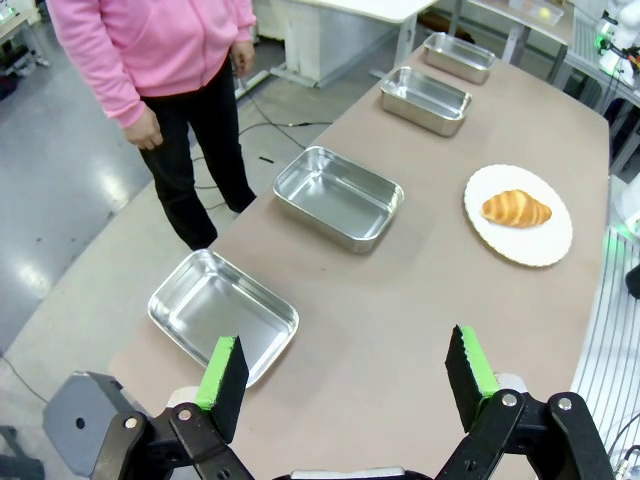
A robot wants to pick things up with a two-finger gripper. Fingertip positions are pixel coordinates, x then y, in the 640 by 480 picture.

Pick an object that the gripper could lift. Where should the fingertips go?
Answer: [[372, 223], [397, 237]]

